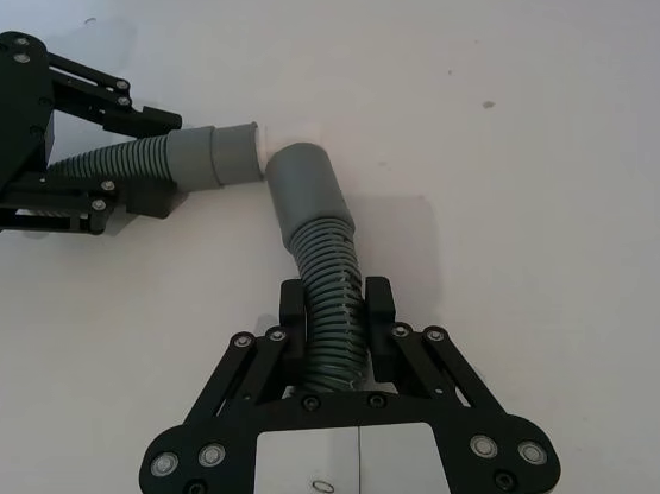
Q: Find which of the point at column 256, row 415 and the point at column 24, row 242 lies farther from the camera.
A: point at column 24, row 242
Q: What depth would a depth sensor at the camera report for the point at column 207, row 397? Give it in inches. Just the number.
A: 5.1
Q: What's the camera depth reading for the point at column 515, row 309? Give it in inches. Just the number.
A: 6.2
